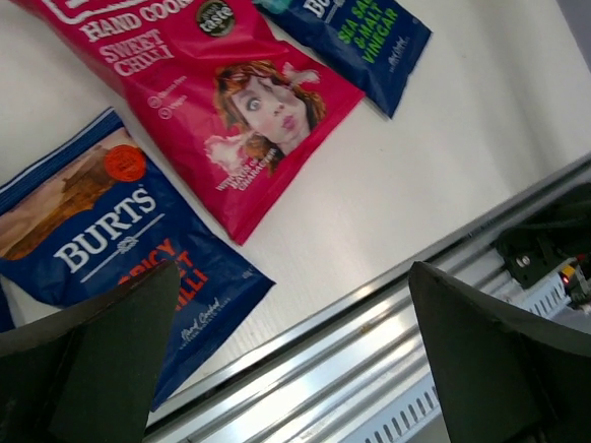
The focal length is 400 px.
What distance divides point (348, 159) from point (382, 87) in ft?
0.28

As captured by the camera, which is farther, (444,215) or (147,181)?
(444,215)

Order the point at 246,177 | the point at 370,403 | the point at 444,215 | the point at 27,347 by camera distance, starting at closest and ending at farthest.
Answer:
the point at 27,347 < the point at 246,177 < the point at 370,403 < the point at 444,215

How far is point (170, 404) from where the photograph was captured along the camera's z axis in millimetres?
311

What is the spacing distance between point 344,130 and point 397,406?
28.0 cm

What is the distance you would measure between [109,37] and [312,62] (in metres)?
0.19

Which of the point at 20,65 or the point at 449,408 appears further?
the point at 20,65

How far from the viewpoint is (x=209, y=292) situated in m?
0.31

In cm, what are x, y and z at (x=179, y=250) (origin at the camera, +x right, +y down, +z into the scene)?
(-9.1, 2.3, 31.0)

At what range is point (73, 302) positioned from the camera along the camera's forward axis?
27.2cm

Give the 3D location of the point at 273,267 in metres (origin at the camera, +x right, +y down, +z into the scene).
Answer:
(-0.020, 0.042, 0.359)

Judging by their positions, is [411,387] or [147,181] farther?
[411,387]

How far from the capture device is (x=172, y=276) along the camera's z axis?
141mm

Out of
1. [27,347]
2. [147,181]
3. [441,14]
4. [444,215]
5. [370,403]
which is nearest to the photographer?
[27,347]

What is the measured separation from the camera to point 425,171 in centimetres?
44.2

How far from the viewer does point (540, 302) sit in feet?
1.54

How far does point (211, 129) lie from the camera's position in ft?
1.02

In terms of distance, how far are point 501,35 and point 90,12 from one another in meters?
0.51

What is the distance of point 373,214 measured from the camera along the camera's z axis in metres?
0.41

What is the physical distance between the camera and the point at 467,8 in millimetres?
515

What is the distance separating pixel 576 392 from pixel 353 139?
0.37 meters

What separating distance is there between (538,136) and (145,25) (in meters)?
0.49

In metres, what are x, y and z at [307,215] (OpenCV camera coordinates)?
(0.011, -0.005, 0.380)
